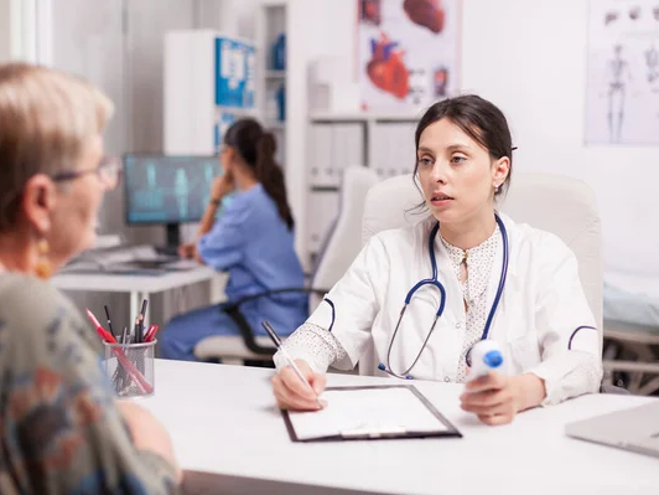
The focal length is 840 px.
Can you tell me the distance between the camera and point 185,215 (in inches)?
158

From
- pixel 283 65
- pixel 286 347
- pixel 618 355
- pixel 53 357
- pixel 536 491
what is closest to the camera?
pixel 53 357

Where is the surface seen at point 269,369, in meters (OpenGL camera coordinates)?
(-0.11, -0.22, -1.53)

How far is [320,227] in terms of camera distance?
4660 mm

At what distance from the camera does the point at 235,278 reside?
3.39 m

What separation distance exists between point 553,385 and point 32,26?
127 inches

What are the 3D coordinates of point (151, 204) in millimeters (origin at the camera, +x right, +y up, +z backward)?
(-830, 202, -3891)

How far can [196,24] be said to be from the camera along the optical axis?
5.36 m

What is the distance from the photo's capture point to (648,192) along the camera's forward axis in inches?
187

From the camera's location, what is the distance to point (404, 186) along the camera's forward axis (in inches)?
76.0

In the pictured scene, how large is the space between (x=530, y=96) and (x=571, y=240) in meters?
3.31

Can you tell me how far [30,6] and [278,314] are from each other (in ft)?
6.12

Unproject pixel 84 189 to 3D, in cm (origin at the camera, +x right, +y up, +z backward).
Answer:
(-23, 5, -79)

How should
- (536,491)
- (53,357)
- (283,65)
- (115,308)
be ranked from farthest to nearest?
(283,65) > (115,308) > (536,491) > (53,357)

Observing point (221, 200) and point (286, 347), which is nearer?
point (286, 347)

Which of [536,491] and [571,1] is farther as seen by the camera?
[571,1]

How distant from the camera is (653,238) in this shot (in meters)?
4.76

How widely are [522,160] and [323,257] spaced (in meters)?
2.38

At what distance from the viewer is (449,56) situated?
16.8 ft

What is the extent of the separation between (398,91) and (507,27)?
755 millimetres

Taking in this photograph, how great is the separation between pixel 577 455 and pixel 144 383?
683 millimetres

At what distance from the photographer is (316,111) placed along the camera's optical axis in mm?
4671

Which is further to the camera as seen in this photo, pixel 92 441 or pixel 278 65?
pixel 278 65
